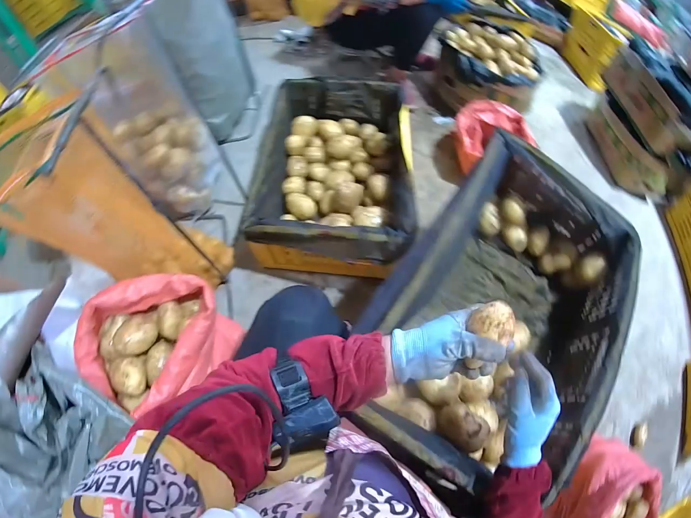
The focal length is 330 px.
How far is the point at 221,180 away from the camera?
40.45 inches

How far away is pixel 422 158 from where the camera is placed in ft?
3.664

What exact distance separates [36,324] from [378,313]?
28.80 inches

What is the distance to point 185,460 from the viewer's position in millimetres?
176

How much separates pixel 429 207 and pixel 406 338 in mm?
748

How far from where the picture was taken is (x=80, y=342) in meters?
0.462

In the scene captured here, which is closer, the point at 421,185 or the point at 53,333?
the point at 53,333

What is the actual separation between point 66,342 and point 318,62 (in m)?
1.463

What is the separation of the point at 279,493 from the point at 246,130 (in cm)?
124.7

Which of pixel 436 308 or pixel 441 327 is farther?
pixel 436 308

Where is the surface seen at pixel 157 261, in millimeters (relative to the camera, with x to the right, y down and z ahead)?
(-548, 0, 863)

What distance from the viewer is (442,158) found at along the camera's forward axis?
109.8 cm

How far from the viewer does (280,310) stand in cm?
47.1

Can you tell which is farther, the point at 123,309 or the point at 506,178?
the point at 506,178

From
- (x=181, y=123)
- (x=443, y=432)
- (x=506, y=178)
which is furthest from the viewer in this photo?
(x=181, y=123)

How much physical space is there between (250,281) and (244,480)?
2.470 ft

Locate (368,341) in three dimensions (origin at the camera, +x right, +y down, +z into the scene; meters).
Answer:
(0.026, 0.088, 0.350)

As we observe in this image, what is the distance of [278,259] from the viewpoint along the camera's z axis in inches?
34.26

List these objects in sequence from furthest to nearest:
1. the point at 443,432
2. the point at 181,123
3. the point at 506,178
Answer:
the point at 181,123
the point at 506,178
the point at 443,432

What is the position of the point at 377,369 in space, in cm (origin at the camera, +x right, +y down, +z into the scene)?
(3.7, 11.6, 33.8)

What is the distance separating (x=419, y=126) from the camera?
116.6 cm

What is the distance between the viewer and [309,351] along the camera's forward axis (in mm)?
345

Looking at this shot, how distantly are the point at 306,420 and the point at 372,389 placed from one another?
3.16 inches
